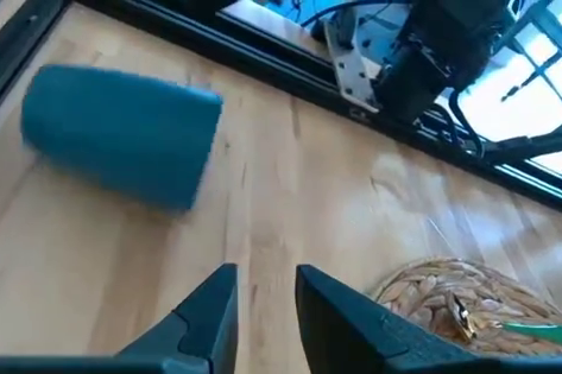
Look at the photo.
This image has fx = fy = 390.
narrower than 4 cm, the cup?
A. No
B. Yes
A
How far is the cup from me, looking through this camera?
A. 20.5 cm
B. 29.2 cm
A
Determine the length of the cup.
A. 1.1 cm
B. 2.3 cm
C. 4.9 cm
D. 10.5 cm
D
